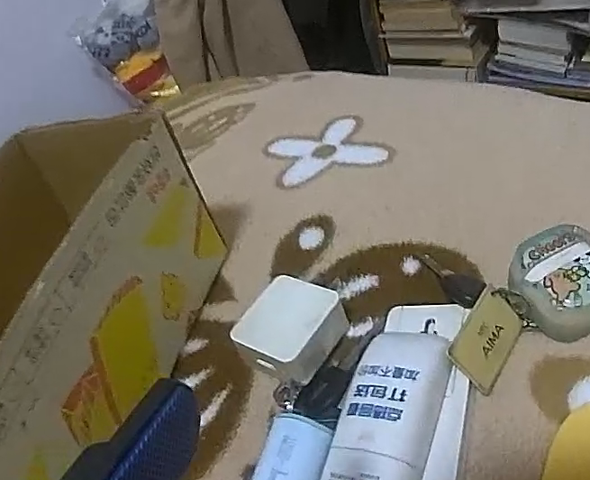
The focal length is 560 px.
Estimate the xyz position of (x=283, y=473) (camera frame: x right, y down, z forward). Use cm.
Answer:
(-0.9, 9.6, 21.7)

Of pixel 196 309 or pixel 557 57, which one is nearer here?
pixel 196 309

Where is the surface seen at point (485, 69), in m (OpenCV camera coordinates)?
(0.380, -0.350, 1.051)

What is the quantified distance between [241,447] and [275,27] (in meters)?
1.02

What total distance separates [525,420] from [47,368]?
0.21 m

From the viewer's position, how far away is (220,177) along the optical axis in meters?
0.45

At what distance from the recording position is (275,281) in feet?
1.02

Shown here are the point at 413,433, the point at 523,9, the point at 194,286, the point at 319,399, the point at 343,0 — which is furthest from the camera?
the point at 343,0

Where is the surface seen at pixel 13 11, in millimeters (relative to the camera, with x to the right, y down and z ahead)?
(-663, -486, 1061)

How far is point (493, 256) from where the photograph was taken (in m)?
0.30

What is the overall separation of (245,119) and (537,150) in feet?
0.90

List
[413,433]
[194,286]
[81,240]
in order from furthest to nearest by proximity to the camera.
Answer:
[194,286]
[81,240]
[413,433]

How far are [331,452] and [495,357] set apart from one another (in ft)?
0.29

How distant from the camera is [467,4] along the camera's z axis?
979 millimetres

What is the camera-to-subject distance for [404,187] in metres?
0.37

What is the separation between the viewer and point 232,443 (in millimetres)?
270

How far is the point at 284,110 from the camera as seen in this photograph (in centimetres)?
50.8

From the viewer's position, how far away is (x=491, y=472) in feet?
0.71

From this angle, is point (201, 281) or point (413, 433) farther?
point (201, 281)

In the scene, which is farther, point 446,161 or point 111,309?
point 446,161

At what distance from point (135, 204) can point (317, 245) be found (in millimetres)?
121

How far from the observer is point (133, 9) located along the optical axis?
3.821 ft

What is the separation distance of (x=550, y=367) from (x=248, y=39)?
42.15 inches
